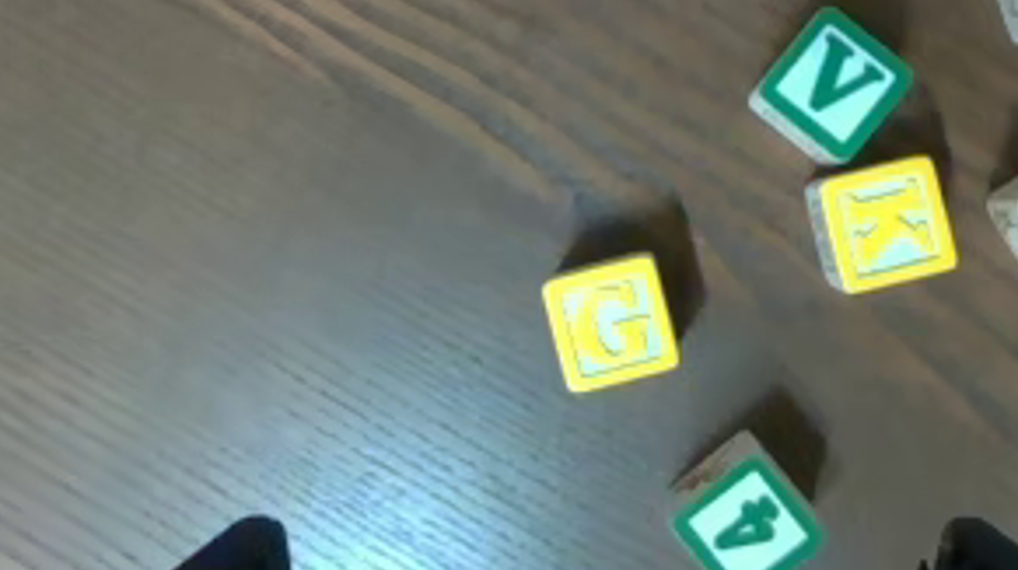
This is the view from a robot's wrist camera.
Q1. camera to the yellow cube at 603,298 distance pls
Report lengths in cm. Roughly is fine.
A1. 29 cm

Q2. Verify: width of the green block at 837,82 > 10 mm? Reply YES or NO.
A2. YES

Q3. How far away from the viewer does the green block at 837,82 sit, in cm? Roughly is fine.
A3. 29 cm

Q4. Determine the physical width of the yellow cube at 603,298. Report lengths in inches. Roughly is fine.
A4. 1 in

